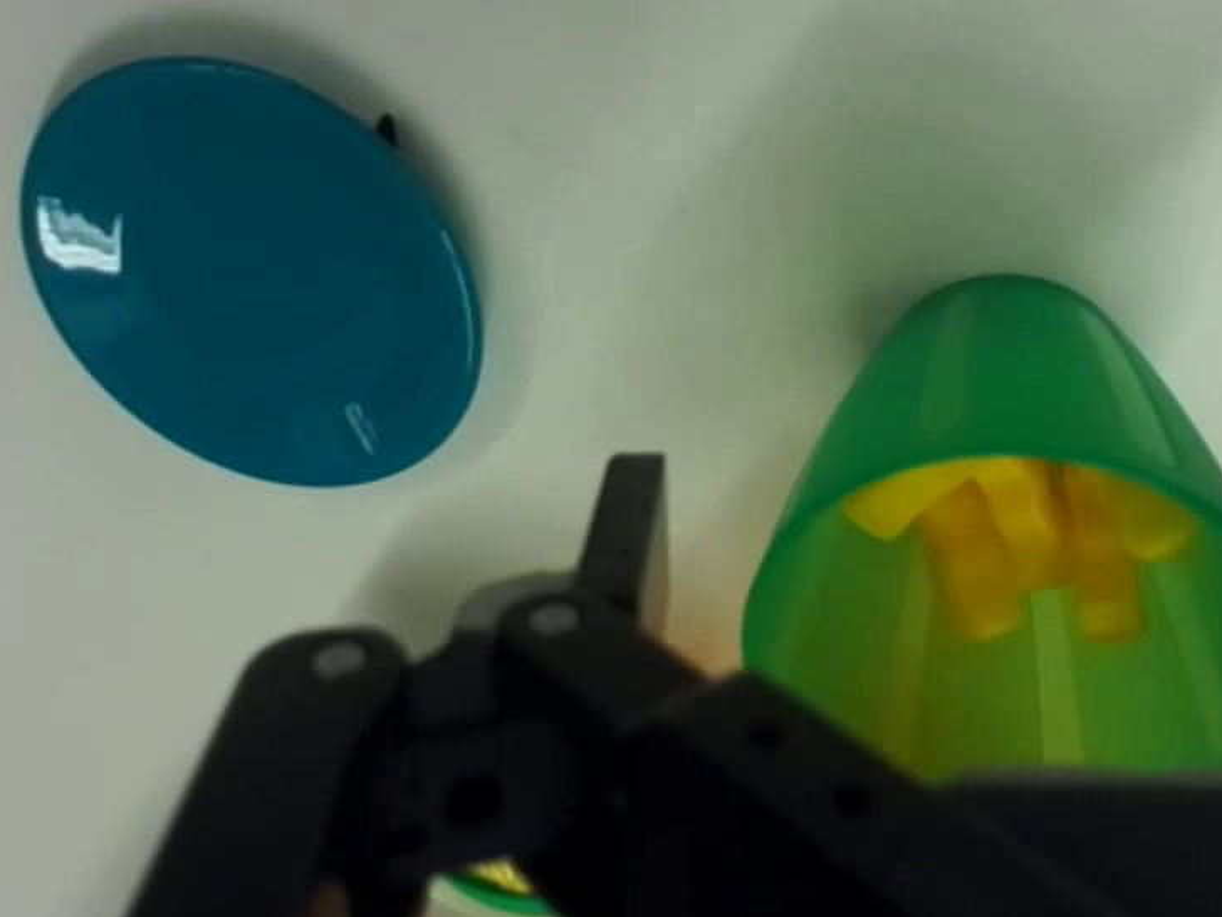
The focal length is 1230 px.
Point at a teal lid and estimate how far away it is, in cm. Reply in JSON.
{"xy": [254, 271], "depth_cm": 24.8}
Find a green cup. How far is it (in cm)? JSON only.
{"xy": [1001, 368], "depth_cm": 18.5}
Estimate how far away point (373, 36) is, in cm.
22.4
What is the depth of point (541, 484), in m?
0.272
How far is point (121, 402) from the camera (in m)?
0.268
